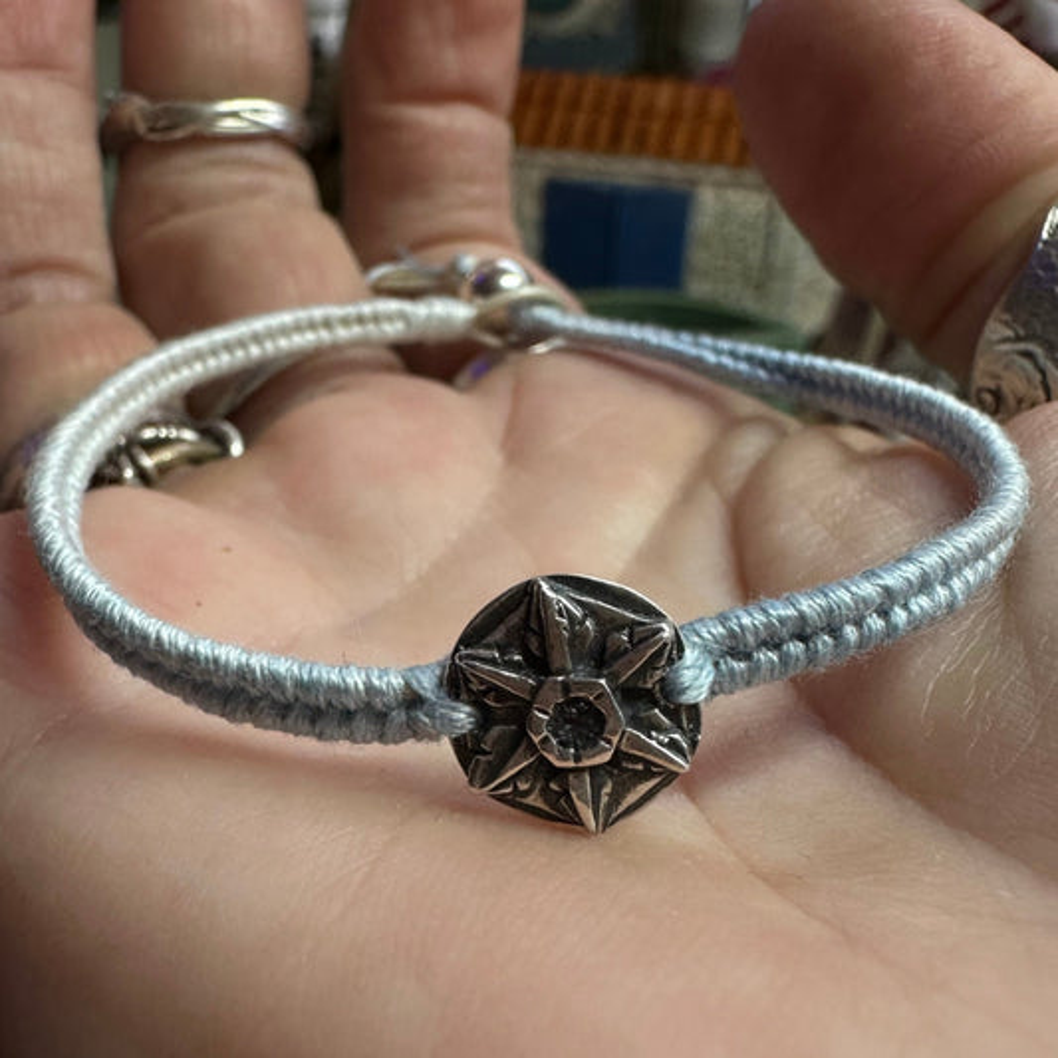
Q1. How long is the wide silver ring seen at column 199, row 122 at its longest point? Use m. A rough figure will do.
A1. 0.02m

Q2. Need the farther of the silver clasp and the silver snowflake charm from the camera.
A: the silver snowflake charm
B: the silver clasp
A2. B

Q3. Tell me: the light blue woven cord seen at column 417, row 687 or the wide silver ring seen at column 199, row 122, which is nearer the camera?
A: the light blue woven cord
B: the wide silver ring
A3. A

